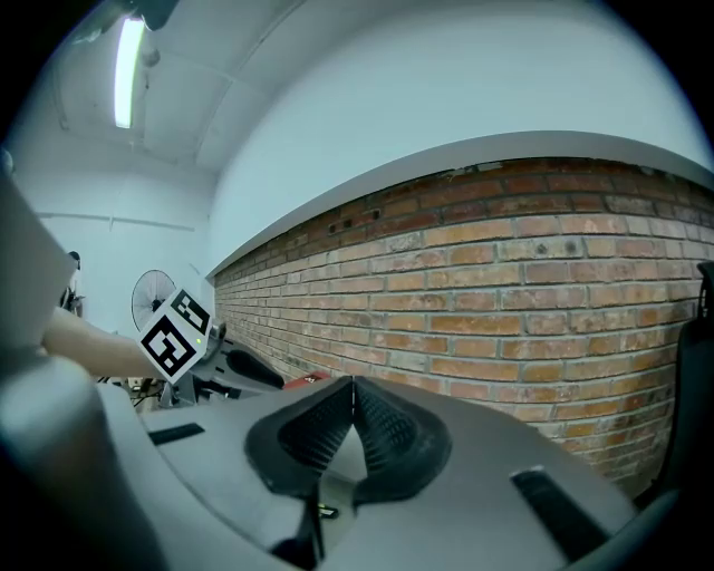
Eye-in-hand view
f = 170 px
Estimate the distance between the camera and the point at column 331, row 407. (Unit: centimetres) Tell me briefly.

Maybe 8.1 centimetres.

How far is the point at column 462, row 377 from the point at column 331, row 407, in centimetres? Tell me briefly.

Approximately 43.0 centimetres.

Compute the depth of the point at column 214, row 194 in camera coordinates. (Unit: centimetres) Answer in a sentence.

It's 180.7 centimetres away.

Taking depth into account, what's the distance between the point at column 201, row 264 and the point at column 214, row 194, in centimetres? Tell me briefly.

Best guess: 103.5 centimetres.

